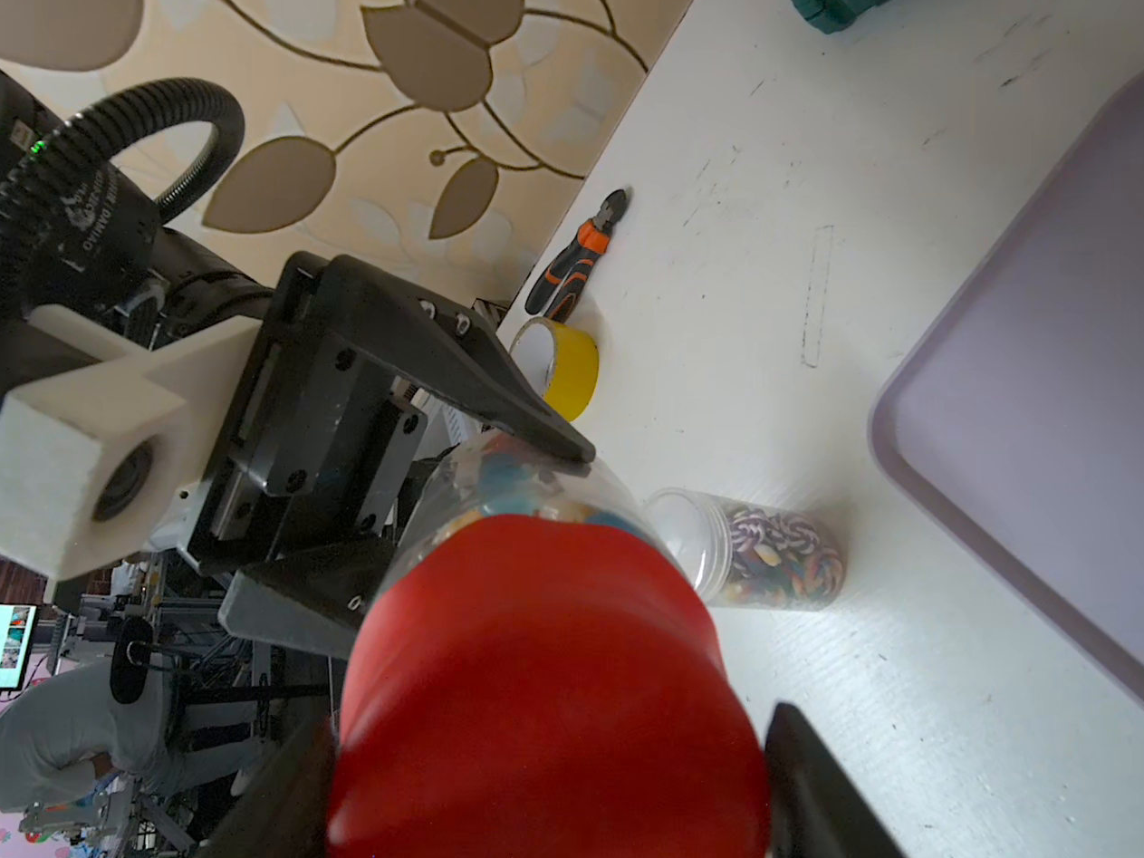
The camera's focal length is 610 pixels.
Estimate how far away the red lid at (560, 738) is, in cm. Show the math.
True size: about 5.7 cm
Opposite edges: (341, 738), (756, 738)
Size in the image = 756 - 341 = 415 px
Depth = focal length * true size / size in the image = 610 * 5.7 / 415 = 8.4 cm
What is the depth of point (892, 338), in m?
0.35
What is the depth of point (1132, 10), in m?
0.28
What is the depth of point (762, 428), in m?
0.41
